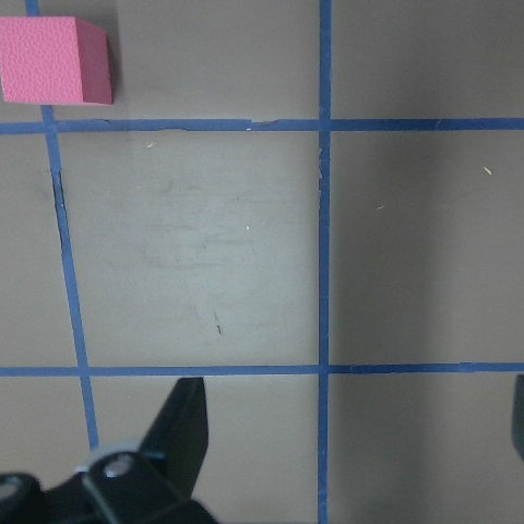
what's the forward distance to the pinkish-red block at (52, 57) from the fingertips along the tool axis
About 24 cm.
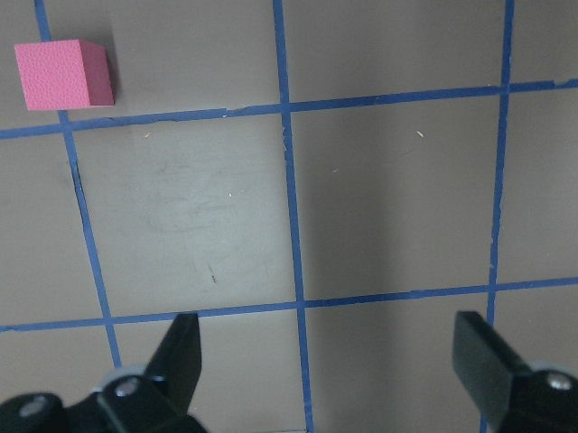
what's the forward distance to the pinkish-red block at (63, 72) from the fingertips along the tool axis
About 25 cm.
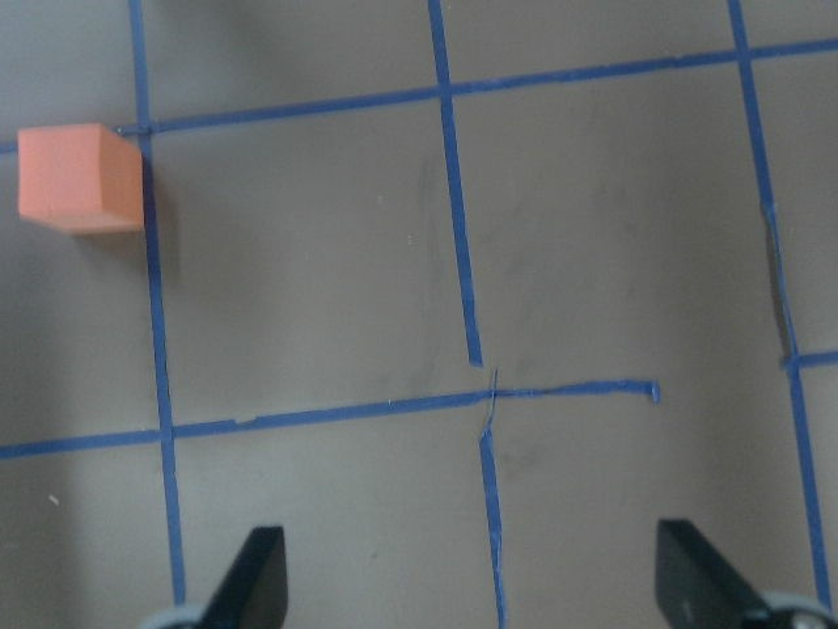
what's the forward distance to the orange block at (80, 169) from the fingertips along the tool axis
About 27 cm.
